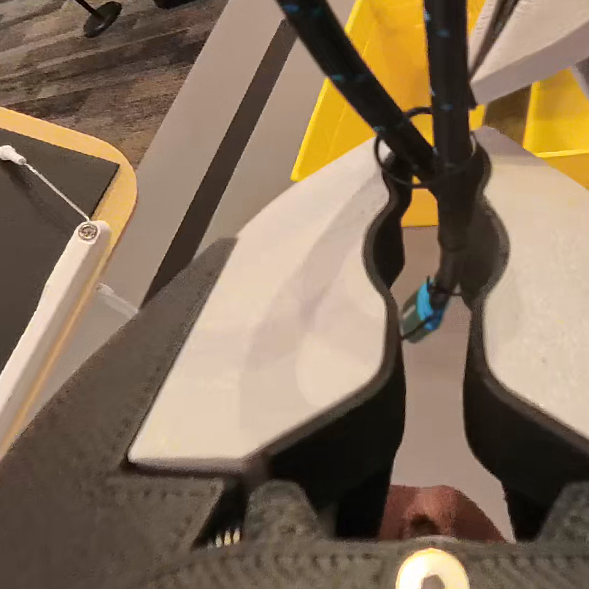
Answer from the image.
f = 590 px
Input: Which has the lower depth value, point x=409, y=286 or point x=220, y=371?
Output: Point x=220, y=371.
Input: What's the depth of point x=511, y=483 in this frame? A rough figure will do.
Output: 8 cm.
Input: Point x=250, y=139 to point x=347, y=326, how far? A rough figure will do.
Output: 64 cm.
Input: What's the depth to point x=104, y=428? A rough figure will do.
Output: 8 cm.
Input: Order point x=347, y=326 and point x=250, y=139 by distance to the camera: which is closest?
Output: Point x=347, y=326.
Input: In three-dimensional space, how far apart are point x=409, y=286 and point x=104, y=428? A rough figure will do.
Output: 41 cm.
